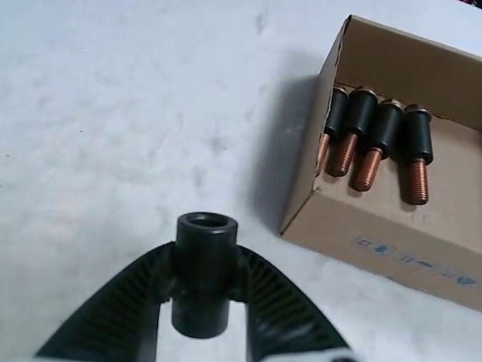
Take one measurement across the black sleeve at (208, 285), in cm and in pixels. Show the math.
Physical span ≈ 4.3 cm
Edge pixels: (208, 212), (208, 338)
Span in pixels = 338 - 212 = 126 px
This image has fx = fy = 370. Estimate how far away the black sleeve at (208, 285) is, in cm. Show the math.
Distance = focal length · physical span / span in pixels = 370 · 4.3 / 126 = 12.6 cm
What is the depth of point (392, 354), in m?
0.188
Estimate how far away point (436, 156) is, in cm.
25.9
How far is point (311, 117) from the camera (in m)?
0.246
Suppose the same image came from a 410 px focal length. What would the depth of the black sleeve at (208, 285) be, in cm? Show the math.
Distance = focal length · physical span / span in pixels = 410 · 4.3 / 126 = 14.0 cm
